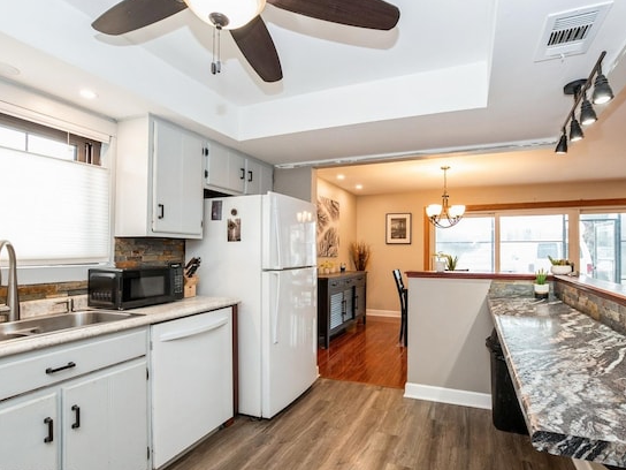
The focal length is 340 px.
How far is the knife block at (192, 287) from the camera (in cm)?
274.6
